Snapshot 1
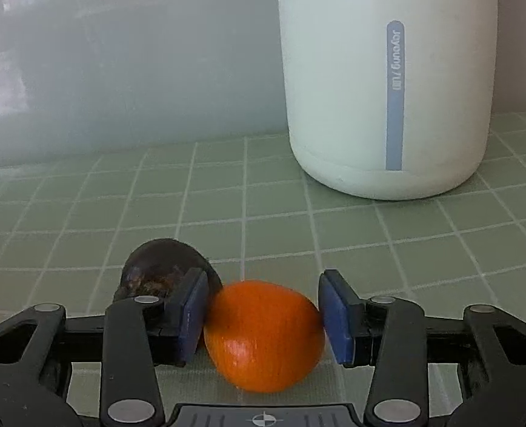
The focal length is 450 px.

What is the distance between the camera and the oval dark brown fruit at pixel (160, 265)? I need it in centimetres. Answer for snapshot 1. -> Around 18.5cm.
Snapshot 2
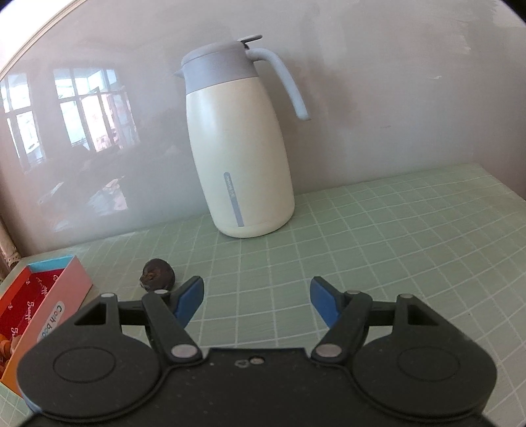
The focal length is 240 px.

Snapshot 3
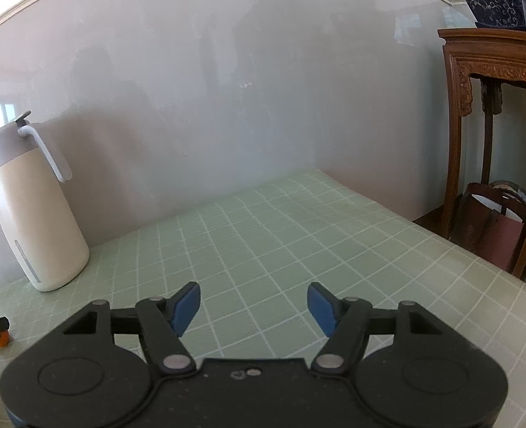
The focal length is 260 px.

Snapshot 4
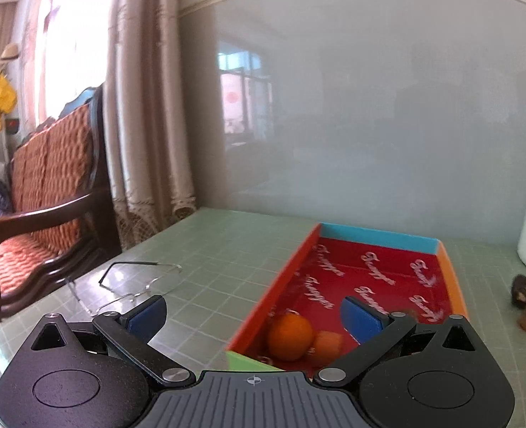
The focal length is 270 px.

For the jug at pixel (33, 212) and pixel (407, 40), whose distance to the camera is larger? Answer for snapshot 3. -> Pixel (407, 40).
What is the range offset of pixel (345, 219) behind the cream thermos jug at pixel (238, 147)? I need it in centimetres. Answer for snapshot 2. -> Around 4.9cm.
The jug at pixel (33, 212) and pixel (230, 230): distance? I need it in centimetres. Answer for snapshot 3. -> Around 30.7cm.
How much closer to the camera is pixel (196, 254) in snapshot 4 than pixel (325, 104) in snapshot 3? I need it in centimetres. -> 10.9cm.
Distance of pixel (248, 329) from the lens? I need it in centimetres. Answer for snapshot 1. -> Around 13.1cm.
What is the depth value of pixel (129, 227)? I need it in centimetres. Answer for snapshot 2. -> Around 51.1cm.
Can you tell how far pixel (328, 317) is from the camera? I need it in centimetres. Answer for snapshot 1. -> Around 12.6cm.
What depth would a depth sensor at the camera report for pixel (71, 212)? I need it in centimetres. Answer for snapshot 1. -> Around 28.7cm.
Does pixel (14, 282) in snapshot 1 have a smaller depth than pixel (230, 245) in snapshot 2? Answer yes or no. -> Yes.
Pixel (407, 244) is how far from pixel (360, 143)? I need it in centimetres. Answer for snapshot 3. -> Around 38.4cm.
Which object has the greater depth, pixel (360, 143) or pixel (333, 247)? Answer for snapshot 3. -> Pixel (360, 143).
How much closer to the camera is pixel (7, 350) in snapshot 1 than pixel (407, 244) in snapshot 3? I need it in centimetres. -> 18.6cm.
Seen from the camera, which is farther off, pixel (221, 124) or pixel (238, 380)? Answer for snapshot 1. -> Pixel (221, 124).
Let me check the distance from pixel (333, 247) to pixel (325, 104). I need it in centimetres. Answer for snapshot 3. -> Around 36.0cm.
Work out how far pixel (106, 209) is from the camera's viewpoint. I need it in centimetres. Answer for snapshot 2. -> Around 49.1cm.
